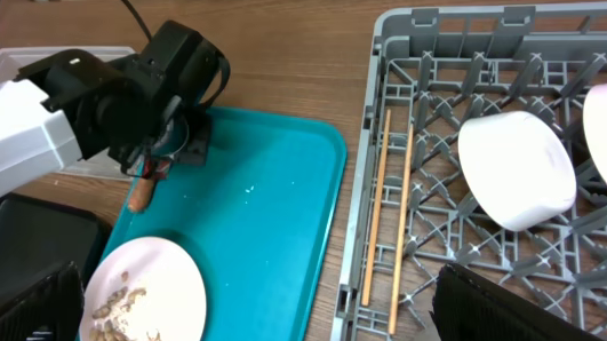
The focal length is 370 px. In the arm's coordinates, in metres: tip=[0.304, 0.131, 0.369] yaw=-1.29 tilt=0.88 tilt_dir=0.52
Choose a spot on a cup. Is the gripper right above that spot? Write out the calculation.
Cup: pixel (513, 155)
Spot straight below the gripper: (344, 303)
Offset right in the image ≈ 0.161 m
Offset up in the image ≈ 0.120 m
Image right, in the arm's axes = (cos(yaw), sin(yaw)) = (cos(-1.29), sin(-1.29)) = (0.277, -0.961)
Image up, in the arm's axes = (-sin(yaw), cos(yaw)) = (0.961, 0.277)
Move = offset right · image right + offset up · image up = 0.161 · (0.277, -0.961) + 0.120 · (0.961, 0.277) = (0.160, -0.121) m
New position = tip + move = (0.304, 0.131) + (0.160, -0.121) = (0.464, 0.010) m
Length of the move = √(0.160² + (-0.121)²) = 0.201 m
Lined up (within 0.02 m)? 0.201 ≥ 0.02, so no
